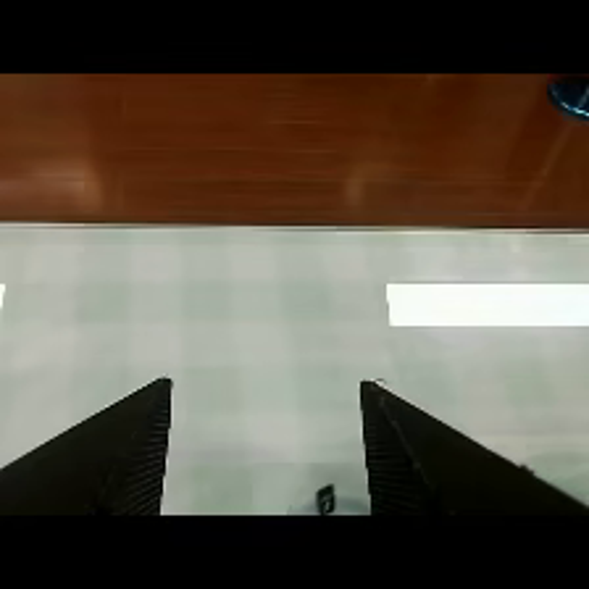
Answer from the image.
Estimate how far point (88, 345) lies from point (88, 277) in the physical scene. Use centimetres. -> about 6.2 cm
How far is point (19, 203) located from point (40, 461) in centimetres? -> about 47.8 cm
From this vantage point, how far off is point (403, 280) in centimetres? -> about 51.6 cm
does point (40, 461) exceed 20 cm in distance from the camera -> no
